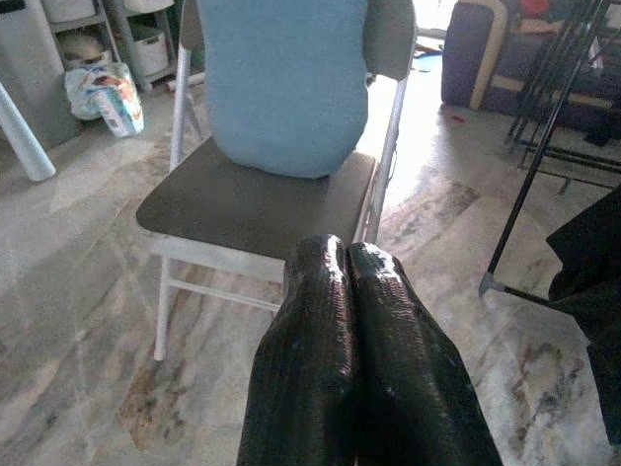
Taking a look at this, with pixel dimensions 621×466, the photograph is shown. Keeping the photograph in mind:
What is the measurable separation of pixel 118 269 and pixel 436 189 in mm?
1019

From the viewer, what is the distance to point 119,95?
4.891ft

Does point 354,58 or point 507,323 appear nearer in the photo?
point 354,58

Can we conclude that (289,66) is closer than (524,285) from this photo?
Yes

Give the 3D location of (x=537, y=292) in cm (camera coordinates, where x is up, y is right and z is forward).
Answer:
(-16.2, 61.6, 108.7)

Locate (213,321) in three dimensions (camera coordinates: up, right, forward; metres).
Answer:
(-0.210, -0.230, 0.969)

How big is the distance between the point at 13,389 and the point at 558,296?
1.043 meters

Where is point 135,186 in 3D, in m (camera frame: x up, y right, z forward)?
(0.156, -0.579, 1.351)

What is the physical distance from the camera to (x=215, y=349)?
91.7 cm

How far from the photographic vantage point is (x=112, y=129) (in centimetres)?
155.4

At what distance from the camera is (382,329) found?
6.5 cm

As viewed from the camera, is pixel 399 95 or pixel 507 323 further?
pixel 507 323

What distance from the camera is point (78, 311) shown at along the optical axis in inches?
38.81

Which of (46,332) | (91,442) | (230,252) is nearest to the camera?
(230,252)

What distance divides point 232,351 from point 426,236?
2.161 ft

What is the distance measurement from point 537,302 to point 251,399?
112.2cm

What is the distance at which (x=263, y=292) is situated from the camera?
1.034m

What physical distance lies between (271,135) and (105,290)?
64.1 cm

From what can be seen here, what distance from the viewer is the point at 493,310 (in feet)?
3.380

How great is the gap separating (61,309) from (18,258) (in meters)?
0.255

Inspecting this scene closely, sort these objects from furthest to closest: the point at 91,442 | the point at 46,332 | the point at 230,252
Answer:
the point at 46,332, the point at 91,442, the point at 230,252

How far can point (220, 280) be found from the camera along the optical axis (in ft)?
3.477

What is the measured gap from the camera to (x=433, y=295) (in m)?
1.056
